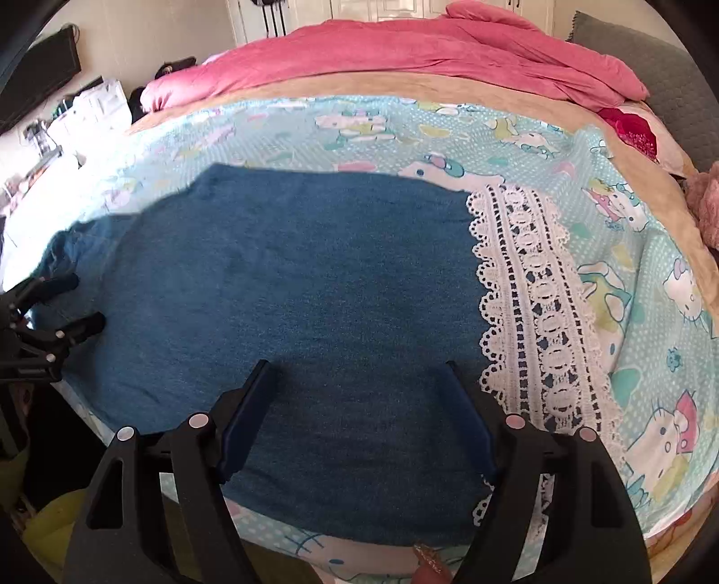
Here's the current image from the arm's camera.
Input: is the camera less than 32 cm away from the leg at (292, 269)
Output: yes
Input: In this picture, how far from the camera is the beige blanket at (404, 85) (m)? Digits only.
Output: 0.413
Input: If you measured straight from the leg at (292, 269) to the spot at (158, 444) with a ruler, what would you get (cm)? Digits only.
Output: 11.1
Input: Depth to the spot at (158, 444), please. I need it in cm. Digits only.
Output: 6.1
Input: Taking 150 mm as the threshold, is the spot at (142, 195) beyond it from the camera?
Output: yes
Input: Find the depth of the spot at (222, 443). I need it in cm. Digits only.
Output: 6.3
